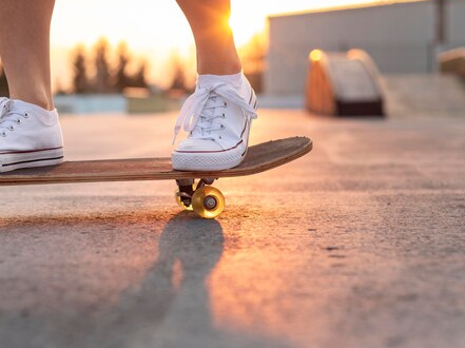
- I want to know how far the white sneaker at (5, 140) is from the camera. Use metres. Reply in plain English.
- The distance between the lens and the white sneaker at (5, 140) is 1.91 metres.
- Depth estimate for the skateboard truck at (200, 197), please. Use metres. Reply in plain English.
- The range from the camera to the skateboard truck at (200, 197) is 1.87 metres.
